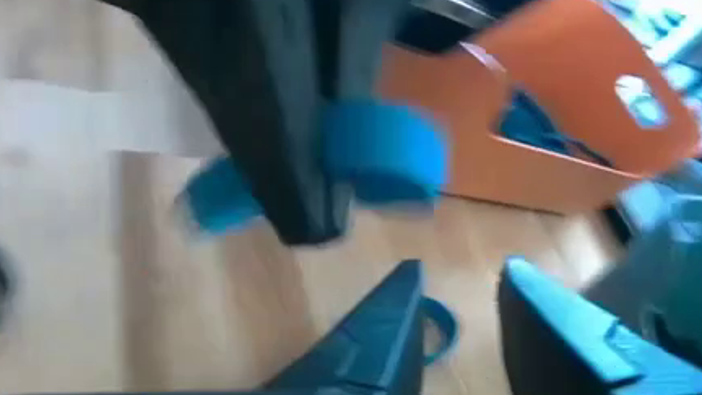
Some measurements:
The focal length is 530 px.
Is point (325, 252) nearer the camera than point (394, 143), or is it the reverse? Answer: Point (394, 143)
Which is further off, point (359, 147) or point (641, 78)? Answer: Point (641, 78)
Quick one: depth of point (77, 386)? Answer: 21.0 cm
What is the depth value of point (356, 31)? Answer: 12.3 cm
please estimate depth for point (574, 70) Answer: 49.4 cm
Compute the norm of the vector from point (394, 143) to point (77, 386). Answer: 16.8 cm
